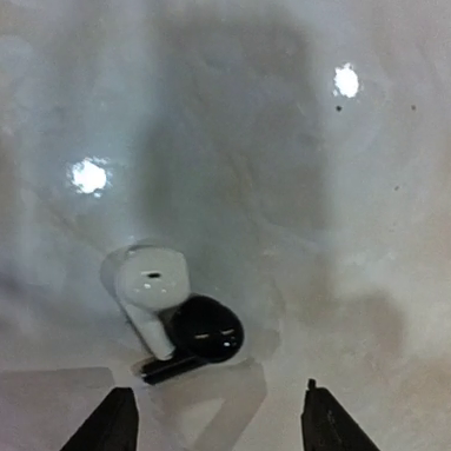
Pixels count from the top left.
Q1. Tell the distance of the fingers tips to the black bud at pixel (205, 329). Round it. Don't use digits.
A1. two centimetres

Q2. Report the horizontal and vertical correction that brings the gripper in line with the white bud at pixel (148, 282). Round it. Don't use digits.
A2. two centimetres to the left, three centimetres up

